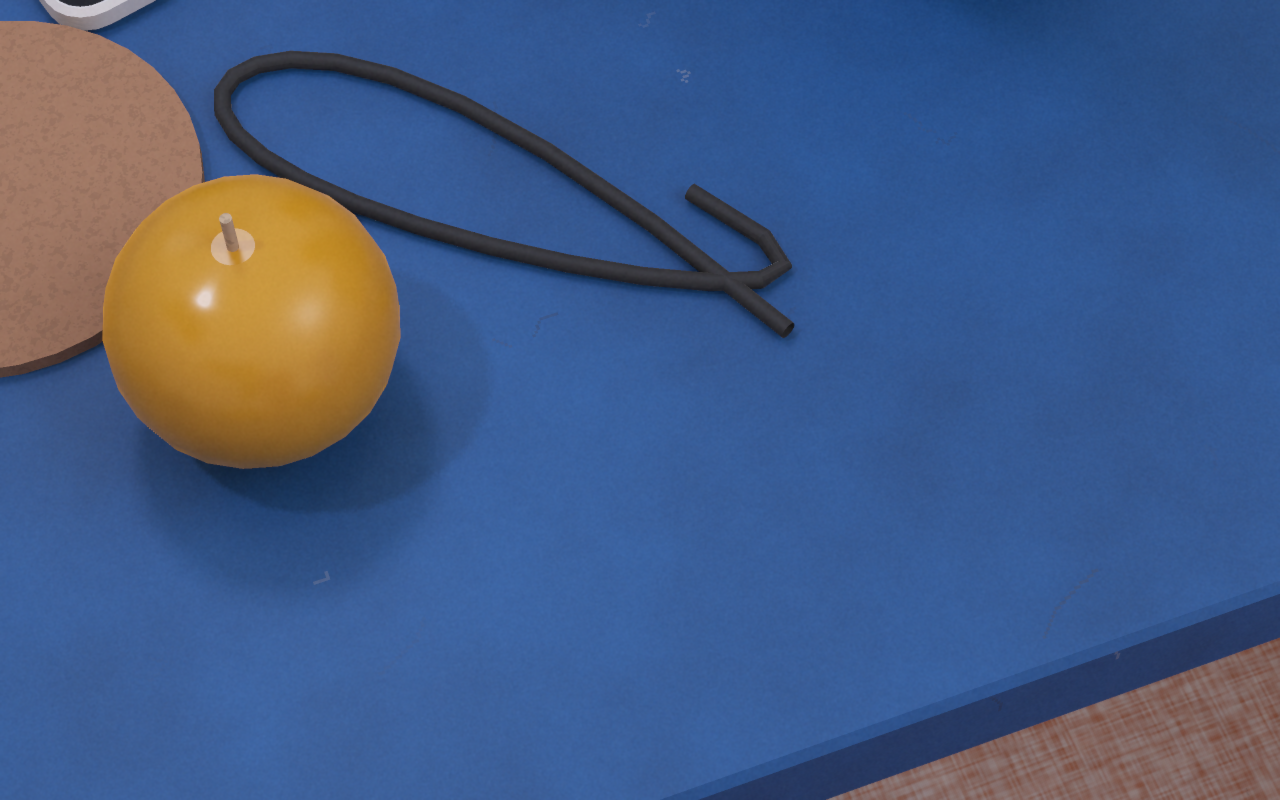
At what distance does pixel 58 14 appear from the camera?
0.625 meters

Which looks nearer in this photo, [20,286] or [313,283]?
[313,283]

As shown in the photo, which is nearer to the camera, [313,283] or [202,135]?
[313,283]

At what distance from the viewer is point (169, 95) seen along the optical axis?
0.614 meters

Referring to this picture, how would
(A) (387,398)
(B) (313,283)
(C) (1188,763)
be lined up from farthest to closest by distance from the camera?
(C) (1188,763), (A) (387,398), (B) (313,283)

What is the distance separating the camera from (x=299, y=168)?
603 millimetres

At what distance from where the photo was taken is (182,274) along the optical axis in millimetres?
527

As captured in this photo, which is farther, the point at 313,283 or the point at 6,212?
the point at 6,212

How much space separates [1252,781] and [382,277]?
1058mm

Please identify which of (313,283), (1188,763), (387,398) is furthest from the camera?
(1188,763)

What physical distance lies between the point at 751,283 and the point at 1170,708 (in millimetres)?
992

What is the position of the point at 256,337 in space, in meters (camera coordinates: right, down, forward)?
(-0.077, -0.012, 0.523)

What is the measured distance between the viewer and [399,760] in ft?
1.750

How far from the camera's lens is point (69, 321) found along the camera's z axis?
58.3 centimetres

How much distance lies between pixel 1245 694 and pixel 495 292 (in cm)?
102.4

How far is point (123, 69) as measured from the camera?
2.027 feet

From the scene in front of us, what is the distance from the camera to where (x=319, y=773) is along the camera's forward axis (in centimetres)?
53.2

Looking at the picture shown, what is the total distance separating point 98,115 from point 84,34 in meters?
0.025

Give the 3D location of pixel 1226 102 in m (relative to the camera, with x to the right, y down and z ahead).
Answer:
(0.137, -0.070, 0.615)

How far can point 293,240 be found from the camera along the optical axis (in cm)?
53.1

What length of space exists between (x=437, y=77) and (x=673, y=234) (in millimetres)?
74

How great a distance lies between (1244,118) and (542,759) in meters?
0.227

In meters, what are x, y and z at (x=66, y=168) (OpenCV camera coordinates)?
(-0.132, -0.053, 0.604)
